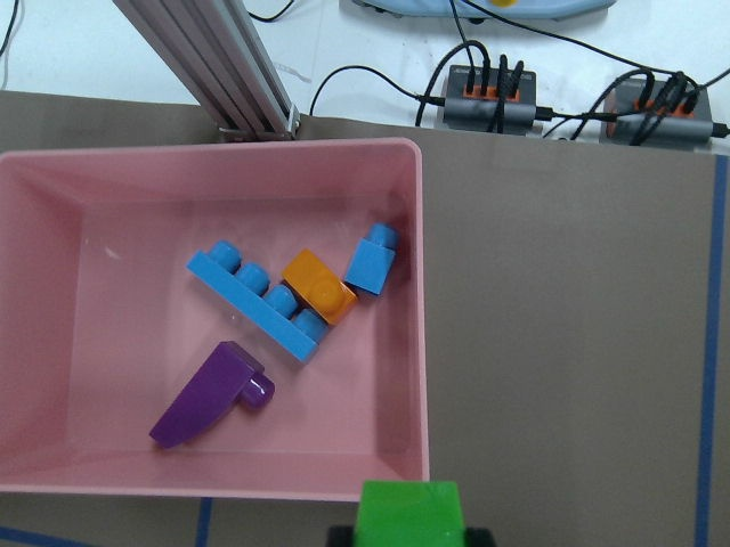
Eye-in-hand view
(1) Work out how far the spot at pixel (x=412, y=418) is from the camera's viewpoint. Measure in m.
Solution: about 0.410 meters
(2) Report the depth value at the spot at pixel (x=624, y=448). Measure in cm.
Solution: about 42.2 centimeters
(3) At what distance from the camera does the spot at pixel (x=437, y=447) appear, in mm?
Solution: about 434 millimeters
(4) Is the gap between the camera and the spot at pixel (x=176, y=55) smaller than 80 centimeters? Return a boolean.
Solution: true
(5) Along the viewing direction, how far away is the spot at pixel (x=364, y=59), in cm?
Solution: about 60.8 centimeters
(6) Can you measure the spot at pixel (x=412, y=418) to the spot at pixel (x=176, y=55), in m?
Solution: about 0.311 meters
